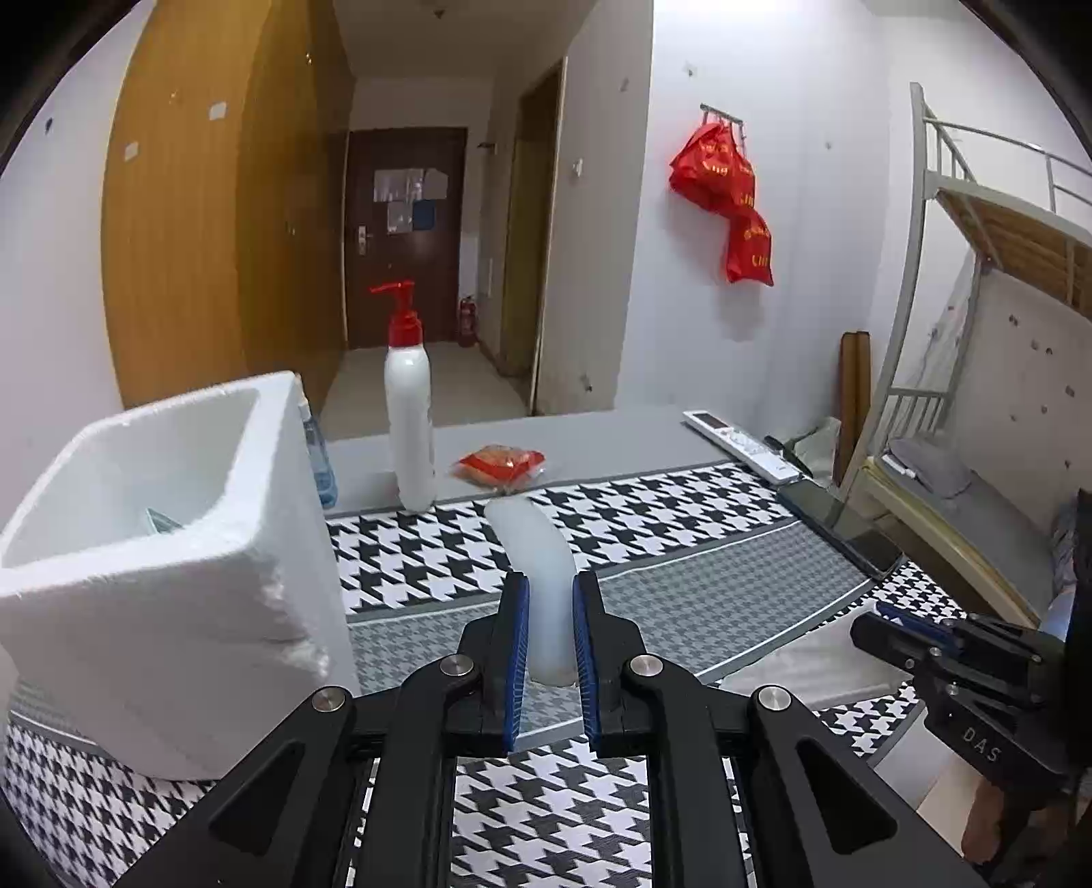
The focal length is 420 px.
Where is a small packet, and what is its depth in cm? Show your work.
Pixel: (498, 466)
Opposite edges: (458, 461), (538, 475)
Size in the image = √((538 − 458)² + (475 − 461)²) = 81 px
Real size ≈ 8.3 cm
Distance from the camera = focal length × real size / size in the image = 420 × 8.3 / 81 = 43.0 cm
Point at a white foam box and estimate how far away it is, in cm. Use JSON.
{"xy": [198, 608], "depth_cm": 9.0}
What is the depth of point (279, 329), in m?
1.432
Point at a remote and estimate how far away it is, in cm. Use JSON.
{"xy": [722, 433], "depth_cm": 53.2}
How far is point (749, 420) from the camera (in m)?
1.781
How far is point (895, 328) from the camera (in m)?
0.925
